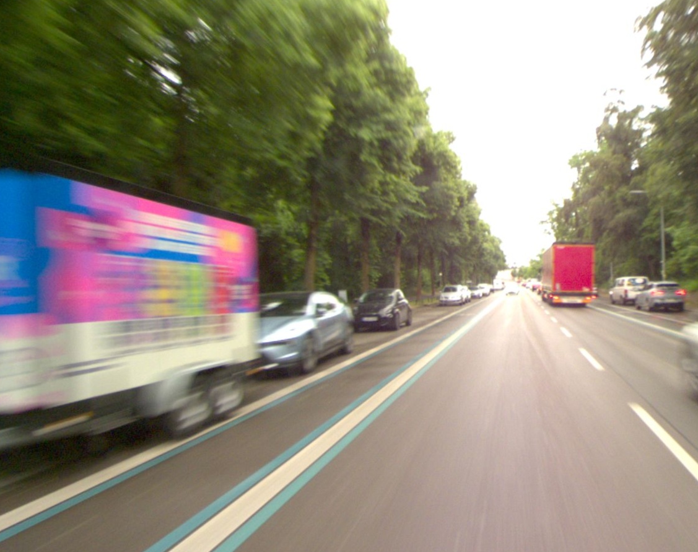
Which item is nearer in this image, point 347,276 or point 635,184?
point 635,184

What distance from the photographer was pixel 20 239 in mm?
5426

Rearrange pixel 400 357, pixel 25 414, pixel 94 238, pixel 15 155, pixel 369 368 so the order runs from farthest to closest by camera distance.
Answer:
1. pixel 15 155
2. pixel 400 357
3. pixel 369 368
4. pixel 94 238
5. pixel 25 414

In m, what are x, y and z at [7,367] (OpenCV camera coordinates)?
(-2.56, 0.74, 5.44)

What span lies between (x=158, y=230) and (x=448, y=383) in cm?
497

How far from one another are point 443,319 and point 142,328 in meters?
20.2

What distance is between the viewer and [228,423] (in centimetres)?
748

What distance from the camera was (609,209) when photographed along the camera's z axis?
4288 centimetres

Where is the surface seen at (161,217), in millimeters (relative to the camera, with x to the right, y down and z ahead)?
(-1825, -613, 6794)

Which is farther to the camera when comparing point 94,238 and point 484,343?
point 484,343

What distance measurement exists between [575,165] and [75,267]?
7523 cm

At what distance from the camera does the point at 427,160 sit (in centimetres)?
3782

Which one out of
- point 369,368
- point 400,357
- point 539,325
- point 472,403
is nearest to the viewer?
point 472,403

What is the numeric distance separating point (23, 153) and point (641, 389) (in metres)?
14.3

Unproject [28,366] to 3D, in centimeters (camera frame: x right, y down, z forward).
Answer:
(-237, 72, 534)

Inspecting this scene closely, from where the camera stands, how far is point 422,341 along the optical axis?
1666 cm

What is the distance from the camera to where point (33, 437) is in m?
5.38

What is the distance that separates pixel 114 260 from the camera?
6221mm

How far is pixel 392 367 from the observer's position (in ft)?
38.5

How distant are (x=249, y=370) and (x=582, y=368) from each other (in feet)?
18.9

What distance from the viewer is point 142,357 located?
6.50m

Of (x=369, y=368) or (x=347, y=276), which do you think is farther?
(x=347, y=276)

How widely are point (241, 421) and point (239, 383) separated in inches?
19.5
